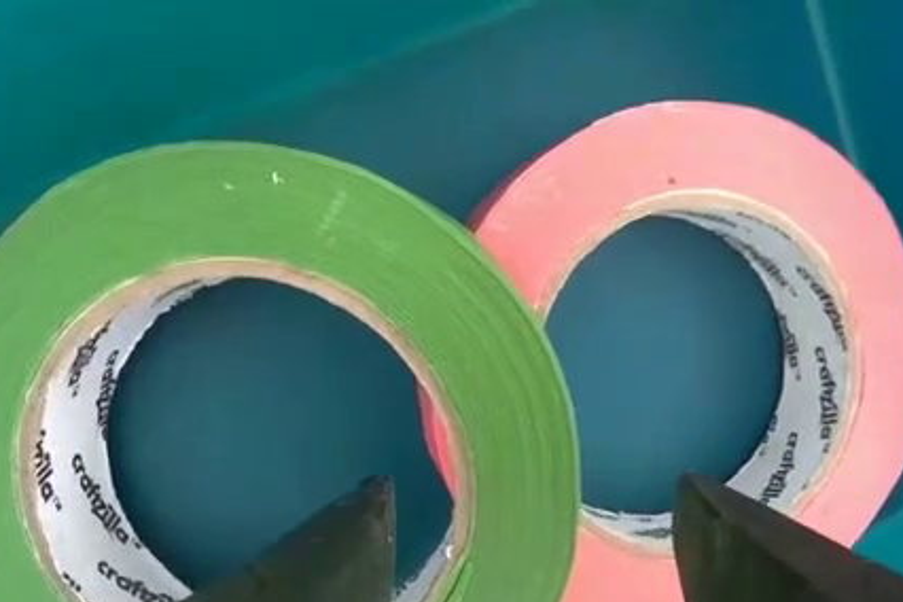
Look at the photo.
Determine whether the green tape roll is positioned to the right of the gripper in the frame. (yes/no) -> no
How much more forward travel do the fingers need to be level with the green tape roll? -> approximately 1.7 cm
In the wrist image, what vertical offset does the green tape roll have from the end effector's pointing axis? -> up 4.3 cm
